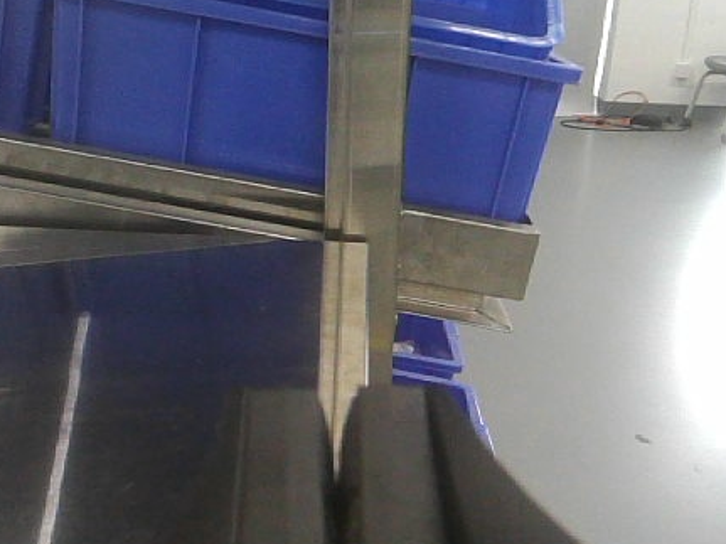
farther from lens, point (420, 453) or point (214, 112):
Point (214, 112).
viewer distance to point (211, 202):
72.4 cm.
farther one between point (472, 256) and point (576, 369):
Point (576, 369).
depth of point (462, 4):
107.0 cm.
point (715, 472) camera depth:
179.9 cm.
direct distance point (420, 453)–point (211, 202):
64.3 cm.
